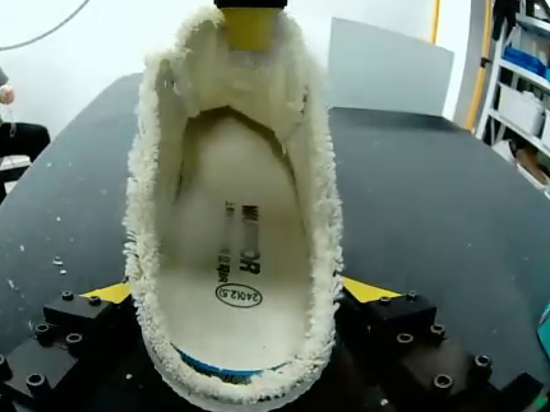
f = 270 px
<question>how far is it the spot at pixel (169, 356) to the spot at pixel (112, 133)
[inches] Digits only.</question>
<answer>11.2</answer>
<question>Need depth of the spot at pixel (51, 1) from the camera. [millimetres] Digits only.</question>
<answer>758</answer>
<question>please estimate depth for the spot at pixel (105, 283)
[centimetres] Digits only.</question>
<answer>11.9</answer>
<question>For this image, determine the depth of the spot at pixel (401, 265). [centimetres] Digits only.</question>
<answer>15.2</answer>
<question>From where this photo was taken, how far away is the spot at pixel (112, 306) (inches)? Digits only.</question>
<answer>2.9</answer>
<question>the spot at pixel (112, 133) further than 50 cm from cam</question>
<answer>no</answer>
